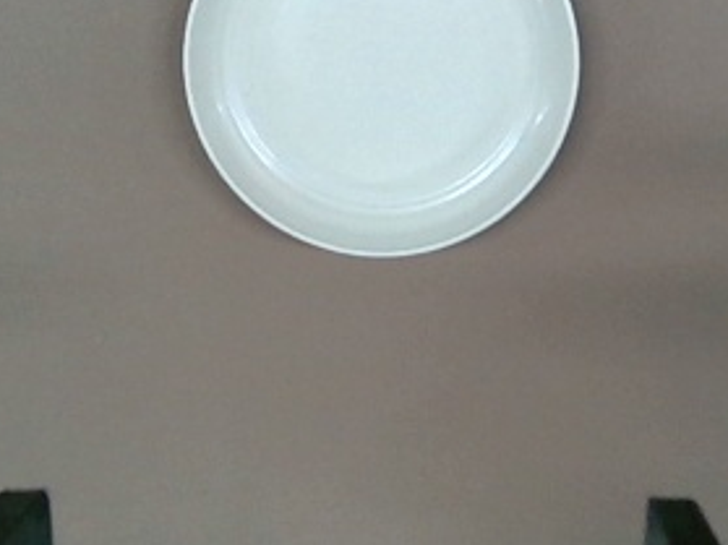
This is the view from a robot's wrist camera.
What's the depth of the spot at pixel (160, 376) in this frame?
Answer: About 0.590 m.
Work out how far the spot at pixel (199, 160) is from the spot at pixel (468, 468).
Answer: About 0.236 m.
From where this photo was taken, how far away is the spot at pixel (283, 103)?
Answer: About 0.526 m.
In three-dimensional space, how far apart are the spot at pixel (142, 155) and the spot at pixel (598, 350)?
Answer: About 0.274 m.
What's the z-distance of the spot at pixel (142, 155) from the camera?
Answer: About 0.544 m.
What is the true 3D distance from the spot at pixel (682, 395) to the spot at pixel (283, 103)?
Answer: About 0.280 m.
